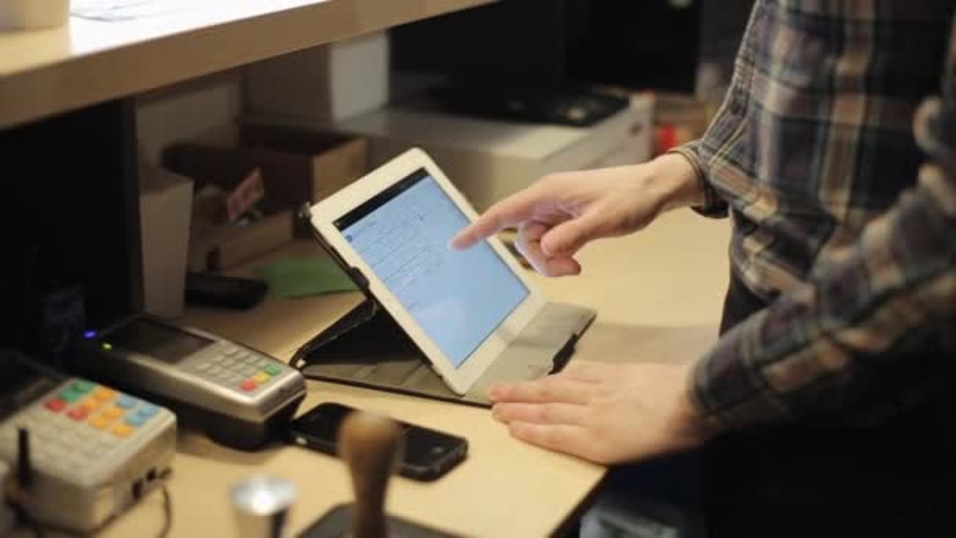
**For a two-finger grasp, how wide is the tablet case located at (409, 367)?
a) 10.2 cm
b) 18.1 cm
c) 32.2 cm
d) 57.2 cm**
b)

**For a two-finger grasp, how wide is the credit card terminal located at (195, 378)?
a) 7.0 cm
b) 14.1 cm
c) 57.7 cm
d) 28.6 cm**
a)

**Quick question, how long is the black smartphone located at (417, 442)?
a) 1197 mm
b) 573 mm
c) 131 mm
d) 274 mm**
c)

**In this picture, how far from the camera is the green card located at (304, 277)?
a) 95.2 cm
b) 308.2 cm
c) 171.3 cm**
c)

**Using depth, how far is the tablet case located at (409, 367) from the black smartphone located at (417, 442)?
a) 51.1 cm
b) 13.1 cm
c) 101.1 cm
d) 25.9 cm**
b)

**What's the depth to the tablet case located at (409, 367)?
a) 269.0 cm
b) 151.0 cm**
b)

